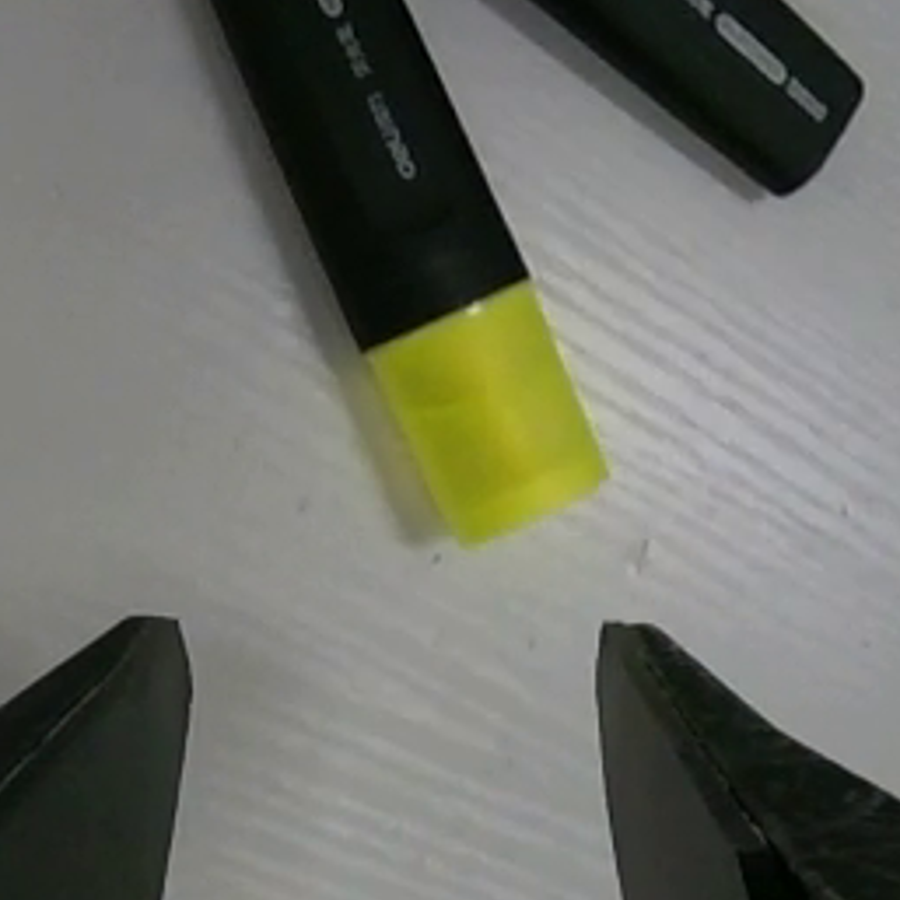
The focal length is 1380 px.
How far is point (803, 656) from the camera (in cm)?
22.9
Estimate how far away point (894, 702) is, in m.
0.23
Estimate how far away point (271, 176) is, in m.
0.20
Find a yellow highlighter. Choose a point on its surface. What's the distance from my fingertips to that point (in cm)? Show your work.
Where the fingertips would meet: at (386, 649), depth ≈ 14.9 cm
Yellow highlighter: at (418, 253), depth ≈ 19.0 cm
Ahead = object depth − fingertip depth = 19.0 − 14.9 = 4.1 cm
Right of the fingertips ≈ 0.3 cm
Down from the fingertips ≈ -5.0 cm
Total distance = √(ahead² + right² + down²) = √(4.1² + 0.3² + (-5.0)²) = 6.5 cm
